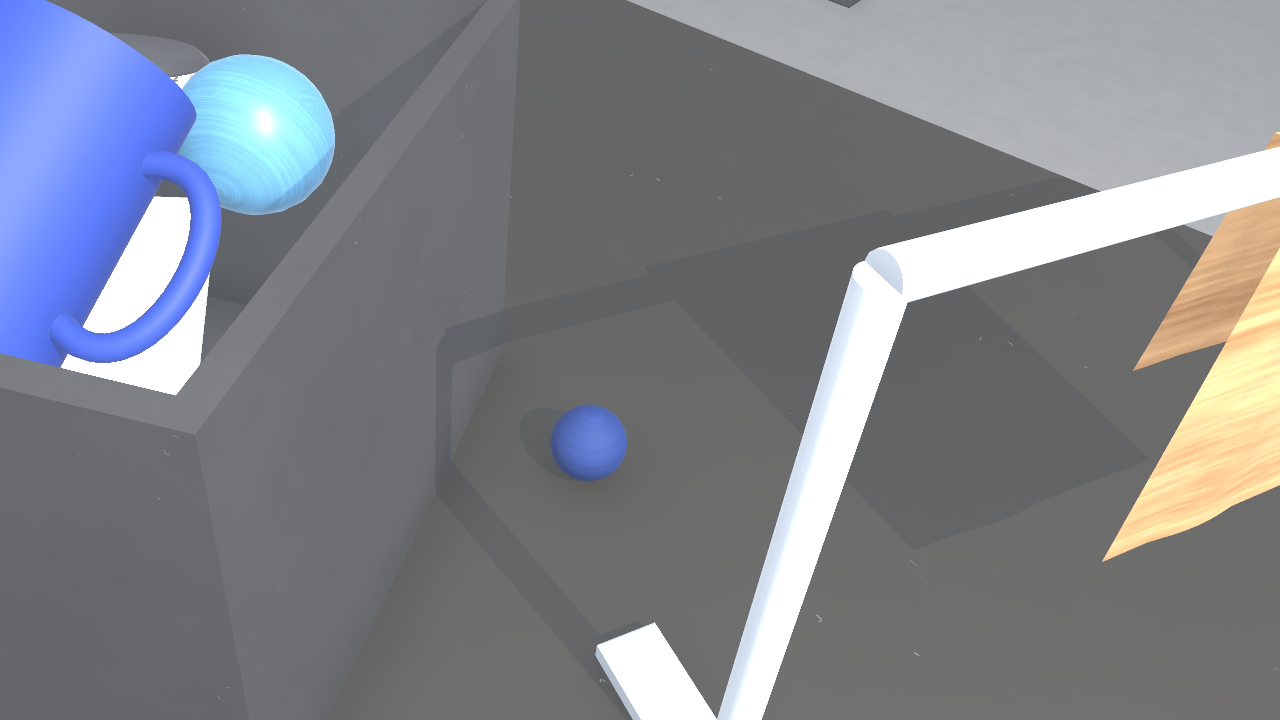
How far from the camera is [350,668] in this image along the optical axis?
49.7 cm

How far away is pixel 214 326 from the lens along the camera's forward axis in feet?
2.132

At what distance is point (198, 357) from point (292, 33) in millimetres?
166

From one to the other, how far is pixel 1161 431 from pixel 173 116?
1.875 ft

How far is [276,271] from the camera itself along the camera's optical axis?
0.350 meters

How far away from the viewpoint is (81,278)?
1.247 feet

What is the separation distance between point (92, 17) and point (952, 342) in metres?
0.522

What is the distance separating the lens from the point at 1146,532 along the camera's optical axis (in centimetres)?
48.8

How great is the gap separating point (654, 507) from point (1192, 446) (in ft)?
0.841

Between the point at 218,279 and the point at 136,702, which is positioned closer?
the point at 136,702

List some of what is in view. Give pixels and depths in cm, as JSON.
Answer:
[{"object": "ball", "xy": [258, 133], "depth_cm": 45.4}]

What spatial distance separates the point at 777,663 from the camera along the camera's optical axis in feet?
1.317

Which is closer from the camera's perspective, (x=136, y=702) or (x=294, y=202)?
(x=136, y=702)

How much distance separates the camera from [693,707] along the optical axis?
49.1 centimetres

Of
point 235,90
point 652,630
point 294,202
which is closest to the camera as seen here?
point 235,90

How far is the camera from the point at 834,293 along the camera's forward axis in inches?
29.58

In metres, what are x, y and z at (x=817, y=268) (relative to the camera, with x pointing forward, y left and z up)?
(0.770, -0.120, 0.062)

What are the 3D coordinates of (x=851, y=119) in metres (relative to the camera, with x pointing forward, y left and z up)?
(0.936, -0.174, 0.198)
